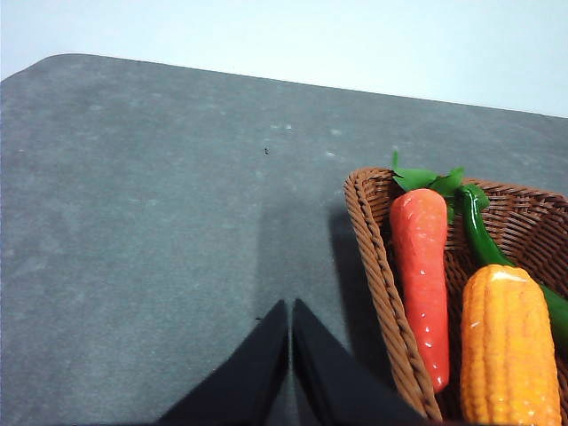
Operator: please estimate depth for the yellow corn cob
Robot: 192 millimetres
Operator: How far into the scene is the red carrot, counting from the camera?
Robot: 283 millimetres
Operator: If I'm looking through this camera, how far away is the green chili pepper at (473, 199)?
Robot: 320 millimetres
